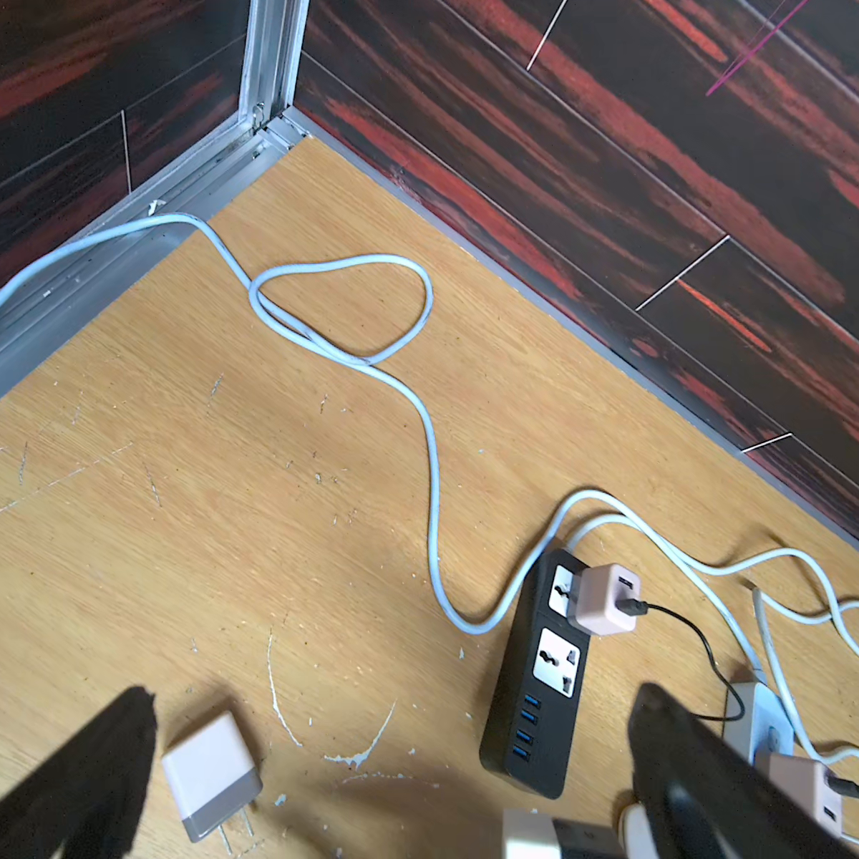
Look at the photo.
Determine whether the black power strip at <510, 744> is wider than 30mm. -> yes
